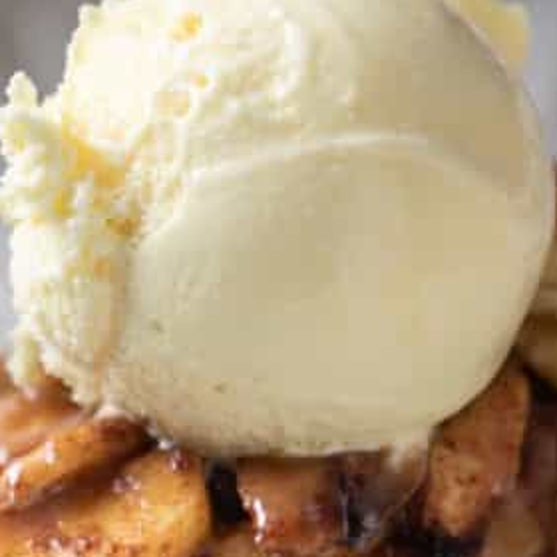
Input: I want to know how far the scoop of vanilla ice cream is from the camera. (in inches) Just the number.
Output: 19.9
Input: Please tell me the depth of pixel [191, 396] as seen from the camera. (in inches) Just the number.
Output: 20.1
Input: How long would a straight line from pixel [273, 369] to the scoop of vanilla ice cream at [277, 205] be, in inches? Just the number.
Output: 0.8
